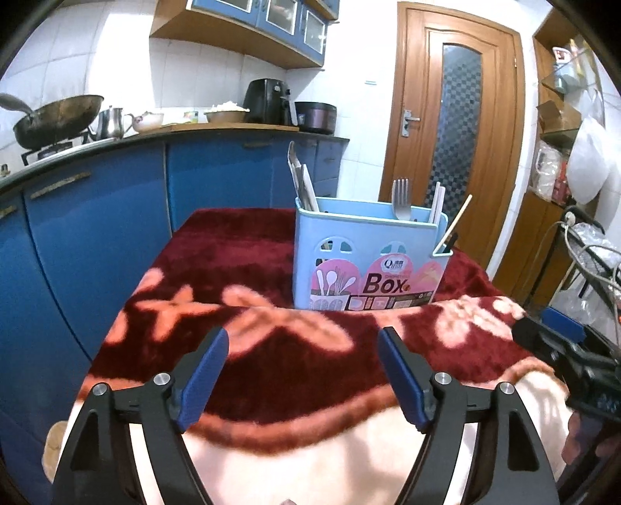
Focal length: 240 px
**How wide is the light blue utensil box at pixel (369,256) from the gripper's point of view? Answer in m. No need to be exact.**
0.12 metres or so.

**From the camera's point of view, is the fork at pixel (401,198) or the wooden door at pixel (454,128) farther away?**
That would be the wooden door.

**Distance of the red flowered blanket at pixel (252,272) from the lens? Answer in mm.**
About 312 millimetres from the camera.

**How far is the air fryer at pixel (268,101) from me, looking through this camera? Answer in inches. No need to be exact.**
38 inches.

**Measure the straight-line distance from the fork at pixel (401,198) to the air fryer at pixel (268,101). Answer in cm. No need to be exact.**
104 centimetres

